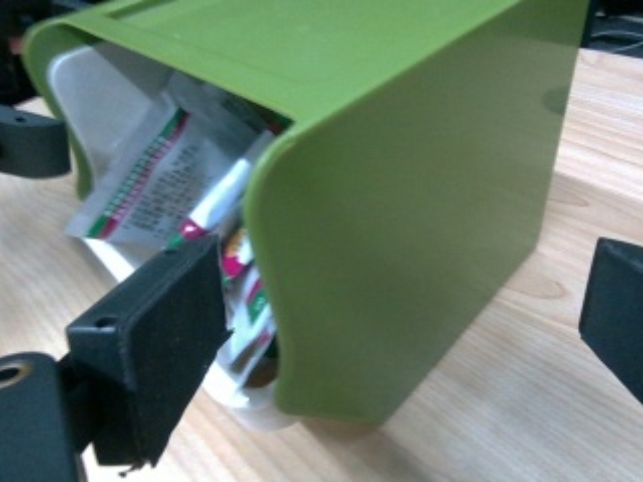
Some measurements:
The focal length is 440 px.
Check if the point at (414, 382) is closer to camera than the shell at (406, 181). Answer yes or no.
no
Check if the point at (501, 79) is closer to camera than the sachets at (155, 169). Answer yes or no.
yes
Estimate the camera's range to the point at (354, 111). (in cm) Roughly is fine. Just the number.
8
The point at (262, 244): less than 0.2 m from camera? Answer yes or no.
yes
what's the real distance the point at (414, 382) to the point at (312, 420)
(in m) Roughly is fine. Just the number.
0.04
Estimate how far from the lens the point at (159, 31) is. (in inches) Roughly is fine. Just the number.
6
